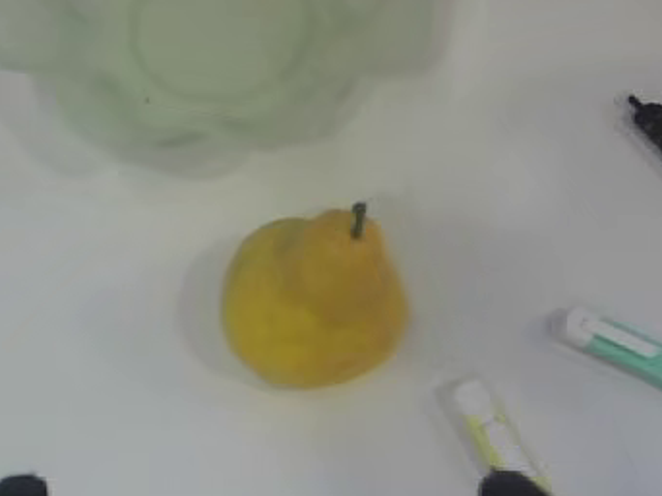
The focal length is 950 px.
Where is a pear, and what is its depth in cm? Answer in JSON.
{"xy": [314, 303], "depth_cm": 35.4}
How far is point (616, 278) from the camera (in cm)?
42.0
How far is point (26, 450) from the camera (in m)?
0.41
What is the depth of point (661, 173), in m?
0.44
